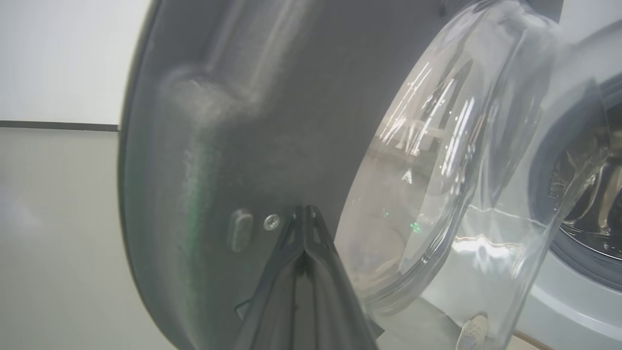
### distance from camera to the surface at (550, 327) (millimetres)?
415 millimetres

